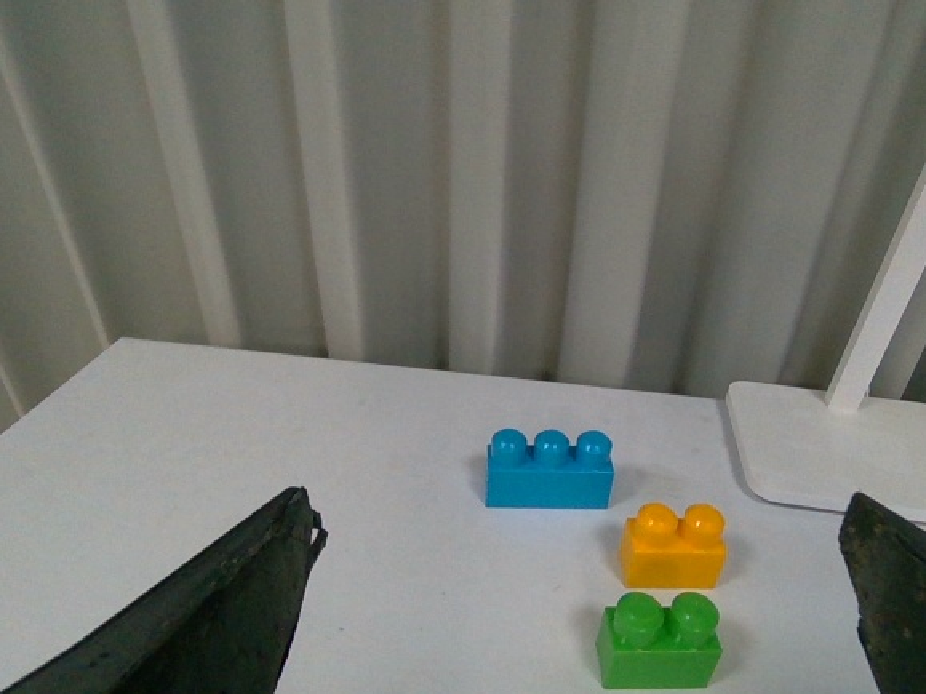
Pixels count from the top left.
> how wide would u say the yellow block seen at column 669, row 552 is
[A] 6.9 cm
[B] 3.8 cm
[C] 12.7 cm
[A]
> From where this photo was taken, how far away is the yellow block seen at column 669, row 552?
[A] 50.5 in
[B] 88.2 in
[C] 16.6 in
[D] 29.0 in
[C]
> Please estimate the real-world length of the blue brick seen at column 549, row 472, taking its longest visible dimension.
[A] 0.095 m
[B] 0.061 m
[A]
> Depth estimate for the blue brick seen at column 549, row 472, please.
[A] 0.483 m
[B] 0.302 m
[A]
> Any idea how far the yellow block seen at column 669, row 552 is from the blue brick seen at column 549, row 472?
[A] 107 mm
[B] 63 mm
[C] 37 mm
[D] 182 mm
[A]
